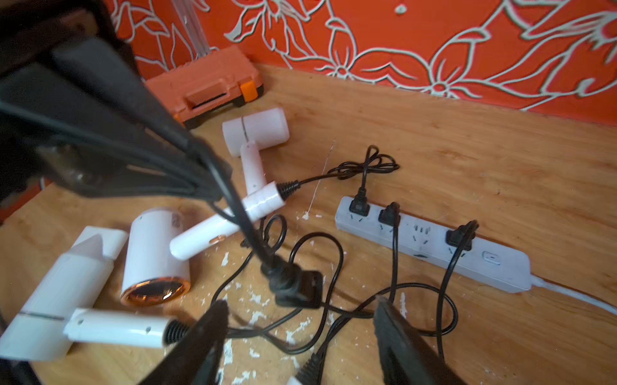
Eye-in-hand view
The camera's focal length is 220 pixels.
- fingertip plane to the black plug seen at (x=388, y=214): 7.4 inches
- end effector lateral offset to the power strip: right 9.0 inches
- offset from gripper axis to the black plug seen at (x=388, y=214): right 4.6 inches / down 2.9 inches
